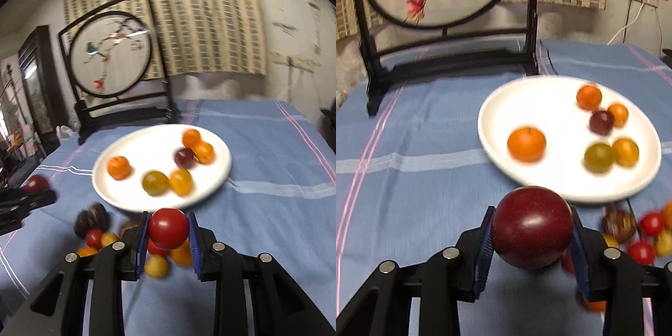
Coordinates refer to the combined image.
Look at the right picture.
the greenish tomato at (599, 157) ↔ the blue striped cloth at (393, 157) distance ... 27.3 cm
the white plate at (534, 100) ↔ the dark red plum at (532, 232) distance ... 29.2 cm
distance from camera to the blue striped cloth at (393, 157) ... 26.3 cm
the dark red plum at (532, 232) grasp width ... 3.7 cm
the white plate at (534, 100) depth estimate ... 34.8 cm
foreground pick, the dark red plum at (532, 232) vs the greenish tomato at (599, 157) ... the dark red plum
